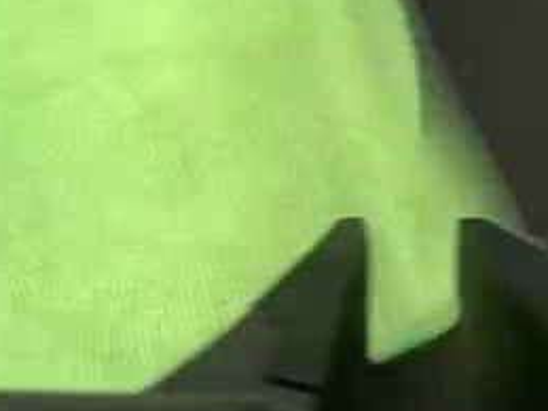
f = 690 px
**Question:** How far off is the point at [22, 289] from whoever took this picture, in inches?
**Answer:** 7.6in

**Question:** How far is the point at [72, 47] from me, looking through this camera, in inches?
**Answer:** 8.1in

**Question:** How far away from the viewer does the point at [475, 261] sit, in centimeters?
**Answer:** 9.3cm

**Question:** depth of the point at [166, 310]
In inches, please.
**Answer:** 7.5in

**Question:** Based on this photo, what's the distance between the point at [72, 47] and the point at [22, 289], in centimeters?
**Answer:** 7.0cm

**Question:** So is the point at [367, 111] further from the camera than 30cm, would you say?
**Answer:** no

